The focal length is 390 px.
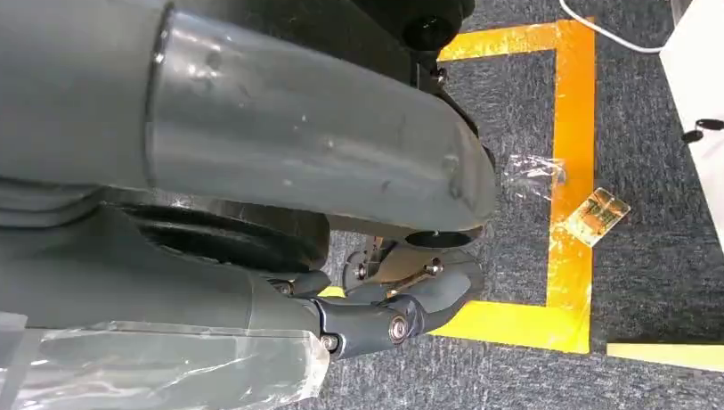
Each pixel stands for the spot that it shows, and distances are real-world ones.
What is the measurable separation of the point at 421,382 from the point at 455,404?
6.2cm

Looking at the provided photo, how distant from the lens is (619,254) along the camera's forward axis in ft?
1.963

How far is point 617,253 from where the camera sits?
23.63 inches

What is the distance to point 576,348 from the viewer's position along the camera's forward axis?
1.903 feet

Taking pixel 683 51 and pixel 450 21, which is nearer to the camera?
pixel 450 21

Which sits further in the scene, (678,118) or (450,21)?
(678,118)

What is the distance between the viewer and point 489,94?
0.755m

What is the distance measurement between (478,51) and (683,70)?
344 millimetres

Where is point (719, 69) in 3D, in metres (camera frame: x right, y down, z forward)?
(0.495, -0.189, 0.527)

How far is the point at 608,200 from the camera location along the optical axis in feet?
2.061

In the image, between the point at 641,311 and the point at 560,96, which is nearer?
the point at 641,311

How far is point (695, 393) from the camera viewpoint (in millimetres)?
515

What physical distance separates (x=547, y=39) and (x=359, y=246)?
0.548 meters

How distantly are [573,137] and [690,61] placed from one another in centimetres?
19.0

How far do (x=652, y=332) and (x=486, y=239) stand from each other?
0.272 m

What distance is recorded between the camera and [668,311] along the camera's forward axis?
55.3 centimetres

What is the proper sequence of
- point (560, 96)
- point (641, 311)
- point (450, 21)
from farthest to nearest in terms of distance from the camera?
point (560, 96), point (641, 311), point (450, 21)

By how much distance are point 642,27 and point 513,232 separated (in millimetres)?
455

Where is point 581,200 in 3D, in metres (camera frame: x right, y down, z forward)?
(0.371, -0.007, 0.642)

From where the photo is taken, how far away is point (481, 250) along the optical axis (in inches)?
26.56

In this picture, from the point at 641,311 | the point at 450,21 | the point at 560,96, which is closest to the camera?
the point at 450,21

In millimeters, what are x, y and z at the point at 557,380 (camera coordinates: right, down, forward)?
(298, 267, 576)

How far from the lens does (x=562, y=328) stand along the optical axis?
59.6 cm
